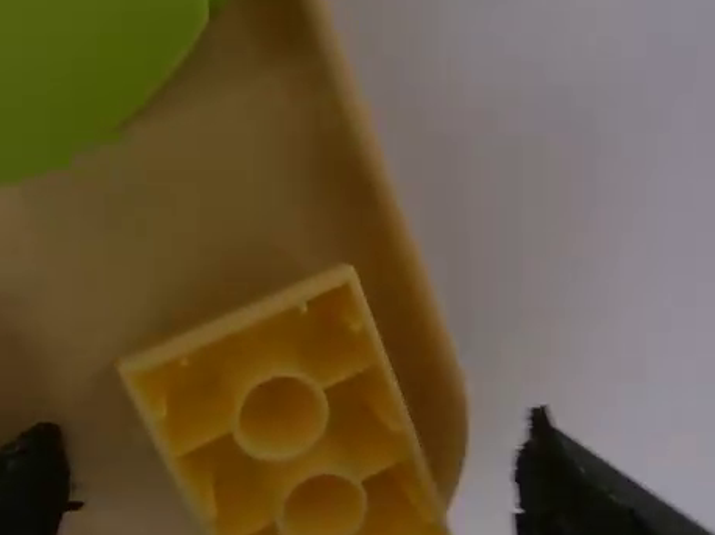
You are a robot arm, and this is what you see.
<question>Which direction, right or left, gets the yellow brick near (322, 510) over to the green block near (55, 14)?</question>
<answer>left</answer>
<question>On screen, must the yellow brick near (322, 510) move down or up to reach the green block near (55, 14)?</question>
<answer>up</answer>
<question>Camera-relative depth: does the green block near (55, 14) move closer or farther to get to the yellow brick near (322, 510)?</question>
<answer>farther</answer>
